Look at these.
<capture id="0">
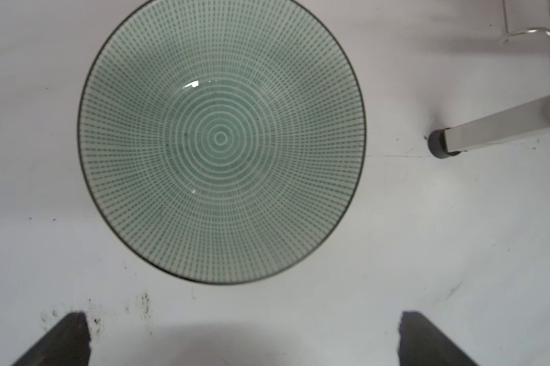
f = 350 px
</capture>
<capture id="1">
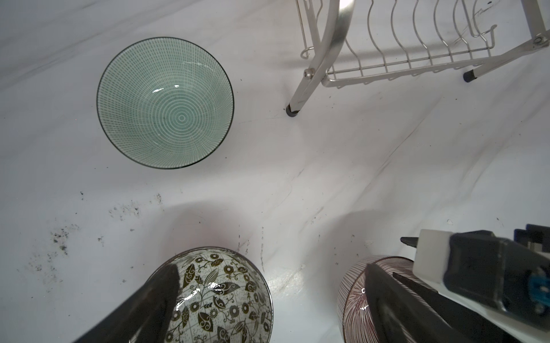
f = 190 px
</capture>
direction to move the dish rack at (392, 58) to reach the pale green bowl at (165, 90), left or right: left
